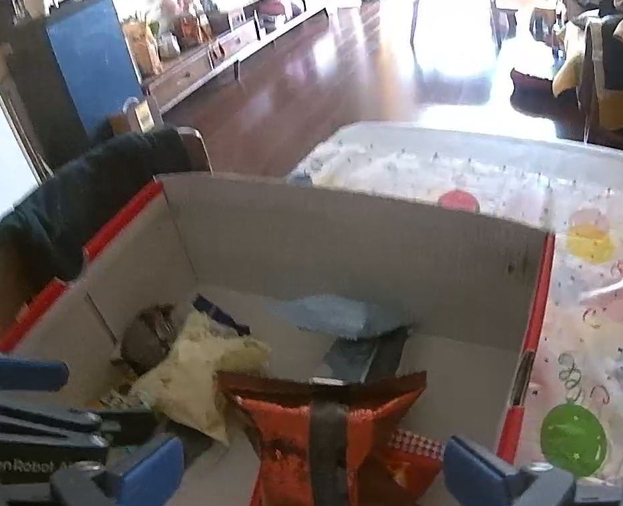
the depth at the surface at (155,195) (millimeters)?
360mm

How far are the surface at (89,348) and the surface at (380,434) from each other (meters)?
0.225m

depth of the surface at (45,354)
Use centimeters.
28.1cm

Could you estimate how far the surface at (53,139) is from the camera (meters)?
2.082m

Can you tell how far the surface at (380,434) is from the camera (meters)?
0.186m

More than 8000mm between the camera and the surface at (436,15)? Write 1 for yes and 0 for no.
0

